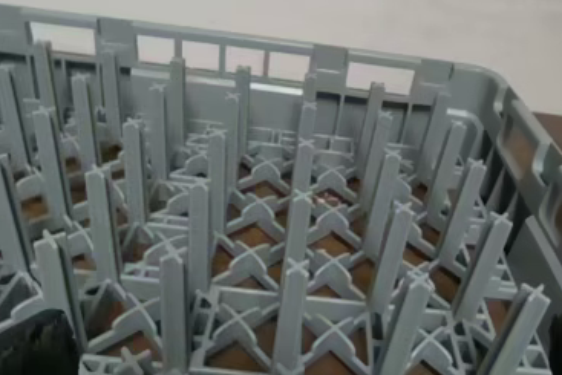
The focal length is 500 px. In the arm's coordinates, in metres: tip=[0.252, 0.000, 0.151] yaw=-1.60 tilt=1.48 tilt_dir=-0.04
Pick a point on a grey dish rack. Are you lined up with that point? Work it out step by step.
Grey dish rack: at (241, 193)
Going straight down, the gripper lands: below the picture
Error right in the picture: about -0.032 m
Error up in the picture: about 0.247 m
Picture right, in the arm's axes = (cos(yaw), sin(yaw)) = (cos(-1.60), sin(-1.60)) = (-0.029, -1.000)
Picture up, in the arm's axes = (-sin(yaw), cos(yaw)) = (1.000, -0.029)
Move = error right * picture right + error up * picture up = -0.032 * (-0.029, -1.000) + 0.247 * (1.000, -0.029) = (0.248, 0.025) m
New position = tip + move = (0.252, 0.000) + (0.248, 0.025) = (0.500, 0.025) m
Length of the move = sqrt(0.248^2 + 0.025^2) = 0.249 m
Lined up (within 0.02 m)? 0.249 >= 0.02, so no
